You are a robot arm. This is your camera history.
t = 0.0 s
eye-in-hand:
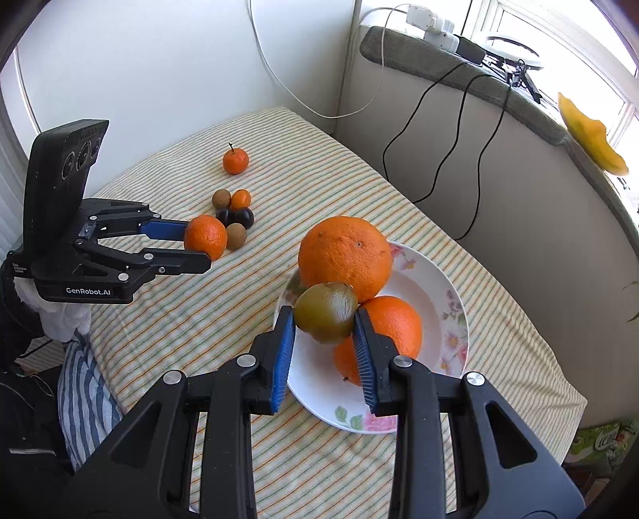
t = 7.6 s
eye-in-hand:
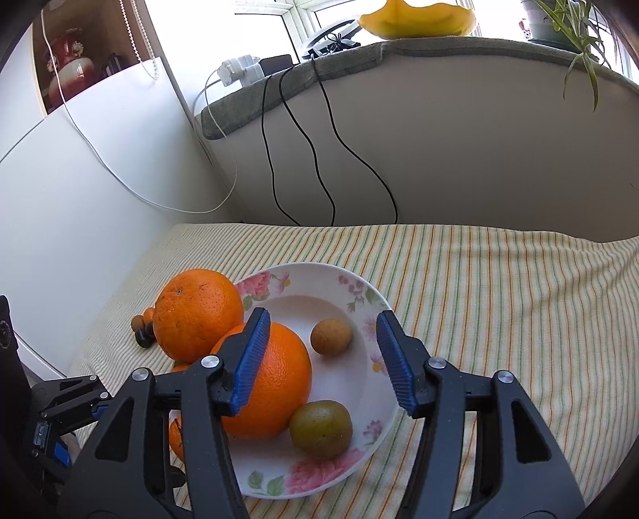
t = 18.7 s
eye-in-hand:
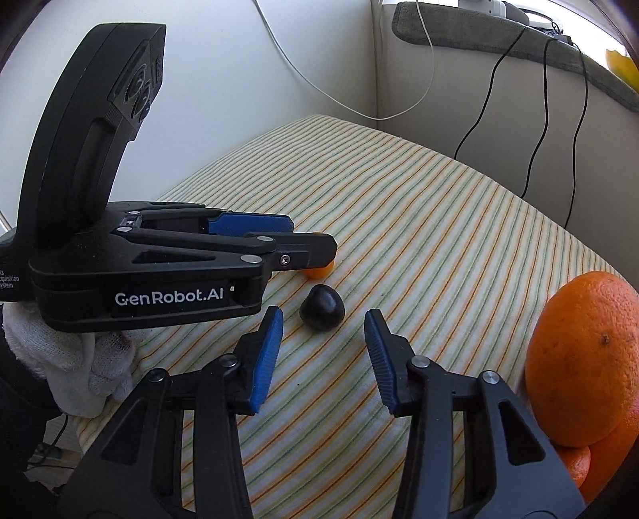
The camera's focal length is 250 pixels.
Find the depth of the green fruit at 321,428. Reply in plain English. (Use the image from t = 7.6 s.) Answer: The range from the camera to the green fruit at 321,428 is 0.095 meters.
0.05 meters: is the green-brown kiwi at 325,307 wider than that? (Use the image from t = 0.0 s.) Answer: No
